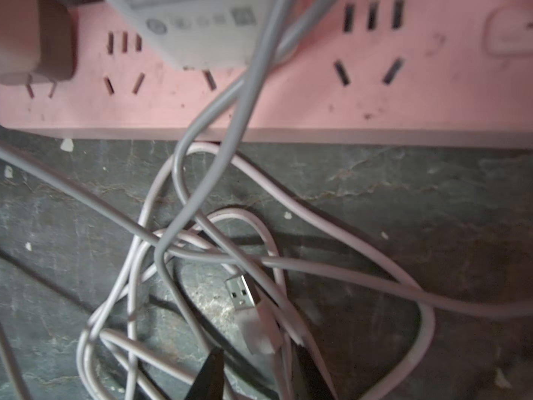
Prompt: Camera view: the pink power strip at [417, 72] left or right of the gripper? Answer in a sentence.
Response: From the hand's current position, the pink power strip at [417, 72] is to the right.

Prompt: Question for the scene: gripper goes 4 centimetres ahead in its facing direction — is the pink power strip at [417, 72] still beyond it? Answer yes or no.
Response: no

